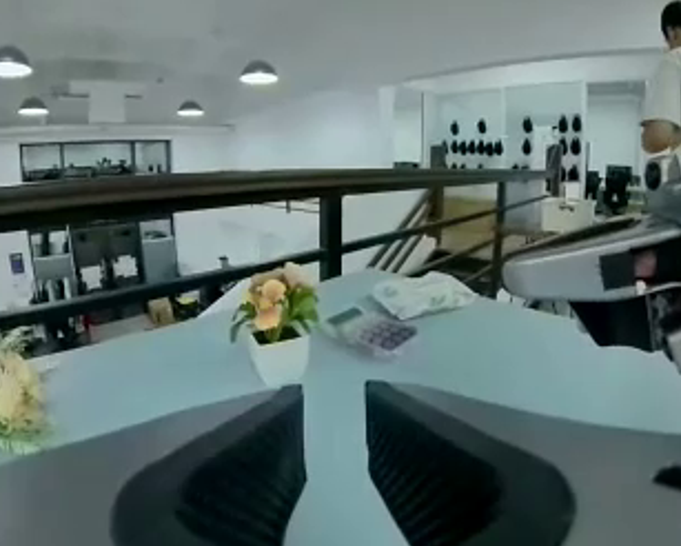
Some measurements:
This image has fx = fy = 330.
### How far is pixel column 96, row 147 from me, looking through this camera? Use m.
4.761 metres

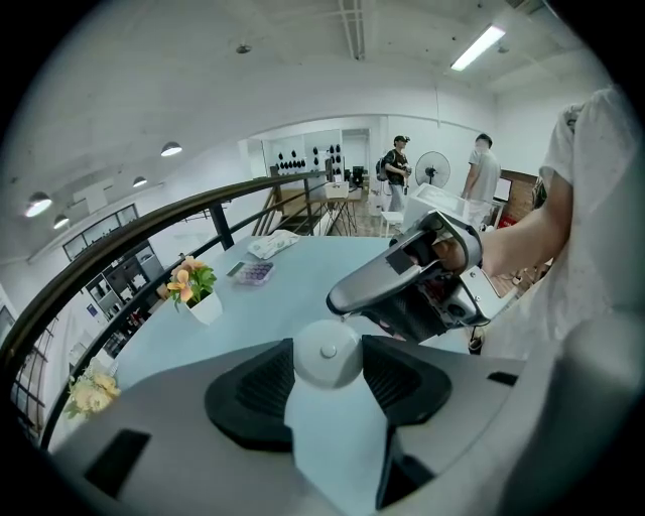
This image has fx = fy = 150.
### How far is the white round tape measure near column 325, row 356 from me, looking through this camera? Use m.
0.086 metres

